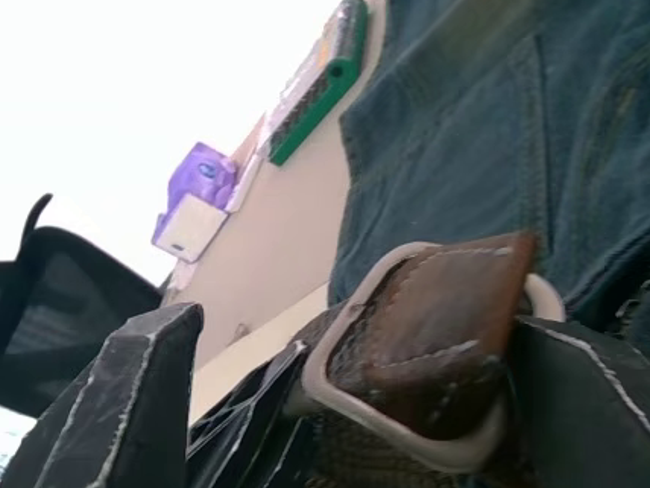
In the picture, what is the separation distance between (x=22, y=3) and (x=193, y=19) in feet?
0.931

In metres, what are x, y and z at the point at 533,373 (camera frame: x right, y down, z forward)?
(0.032, 0.020, 0.091)

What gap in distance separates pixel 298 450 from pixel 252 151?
63.2 centimetres

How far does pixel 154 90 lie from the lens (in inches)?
39.54

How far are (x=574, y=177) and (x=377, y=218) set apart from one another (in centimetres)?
14.9

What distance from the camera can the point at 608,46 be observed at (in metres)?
0.222

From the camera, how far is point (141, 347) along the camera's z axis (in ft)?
0.248

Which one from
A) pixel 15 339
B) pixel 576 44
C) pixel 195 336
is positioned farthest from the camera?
pixel 15 339

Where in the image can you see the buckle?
(429, 341)

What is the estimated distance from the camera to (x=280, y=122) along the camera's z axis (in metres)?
0.590

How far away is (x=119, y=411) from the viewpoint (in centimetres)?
6.5

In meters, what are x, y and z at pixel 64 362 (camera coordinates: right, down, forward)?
(-0.498, 0.227, 1.117)

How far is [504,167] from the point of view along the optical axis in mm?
254

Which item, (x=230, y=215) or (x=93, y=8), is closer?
(x=230, y=215)

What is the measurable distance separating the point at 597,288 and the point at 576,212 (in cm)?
4.3

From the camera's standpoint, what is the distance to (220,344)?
0.502m

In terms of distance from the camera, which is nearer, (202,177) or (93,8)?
(202,177)

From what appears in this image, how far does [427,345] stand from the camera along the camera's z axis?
9.9 centimetres
